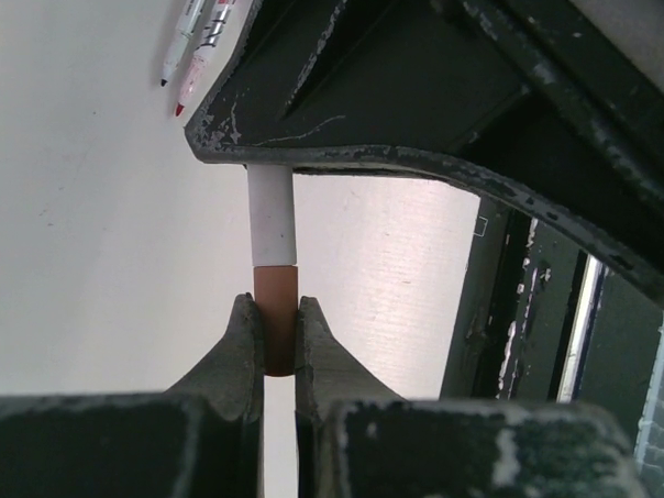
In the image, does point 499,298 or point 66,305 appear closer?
point 66,305

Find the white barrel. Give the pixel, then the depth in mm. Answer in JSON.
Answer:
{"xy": [270, 214], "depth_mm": 128}

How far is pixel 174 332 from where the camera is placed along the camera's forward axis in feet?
0.912

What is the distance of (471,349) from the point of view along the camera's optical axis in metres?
0.337

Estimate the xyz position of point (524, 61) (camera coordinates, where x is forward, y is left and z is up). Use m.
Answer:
(0.068, -0.027, 0.026)

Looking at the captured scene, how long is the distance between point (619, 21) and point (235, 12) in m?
0.254

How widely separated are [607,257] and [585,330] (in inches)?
12.60

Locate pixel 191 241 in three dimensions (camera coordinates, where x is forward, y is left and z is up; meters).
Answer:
(0.277, 0.084, 0.005)

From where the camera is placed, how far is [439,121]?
87 millimetres

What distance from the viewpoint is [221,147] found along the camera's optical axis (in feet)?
0.408

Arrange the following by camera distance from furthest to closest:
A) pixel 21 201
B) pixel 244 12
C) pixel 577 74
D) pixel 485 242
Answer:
pixel 485 242, pixel 244 12, pixel 21 201, pixel 577 74

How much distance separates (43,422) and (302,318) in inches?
3.53

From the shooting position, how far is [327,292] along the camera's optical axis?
30.1cm

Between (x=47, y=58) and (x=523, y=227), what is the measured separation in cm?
31.5

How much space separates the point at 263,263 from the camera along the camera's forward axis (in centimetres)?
12.8

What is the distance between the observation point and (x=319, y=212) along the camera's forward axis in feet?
0.970

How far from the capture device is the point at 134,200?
26.7 centimetres

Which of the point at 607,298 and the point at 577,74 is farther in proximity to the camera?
the point at 607,298
